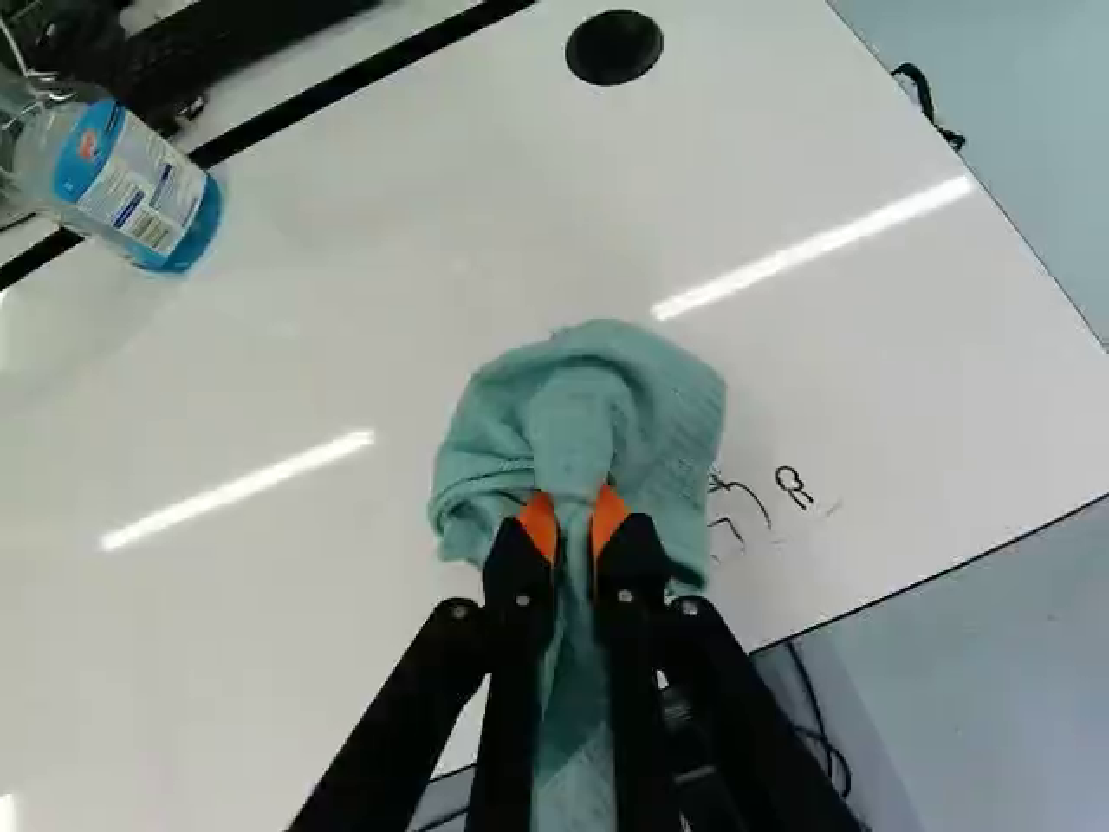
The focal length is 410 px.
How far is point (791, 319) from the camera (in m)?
0.30
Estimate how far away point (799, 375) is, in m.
0.30
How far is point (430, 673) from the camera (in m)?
0.10
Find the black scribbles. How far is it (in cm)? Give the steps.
Pixel: (792, 487)
Edges: (778, 467), (814, 507)
Apparent span = √((814 − 778)² + (507 − 467)²) = 54 px
Real span ≈ 3.5 cm
Distance = focal length × real span ÷ apparent span = 410 × 3.5 ÷ 54 = 26.6 cm
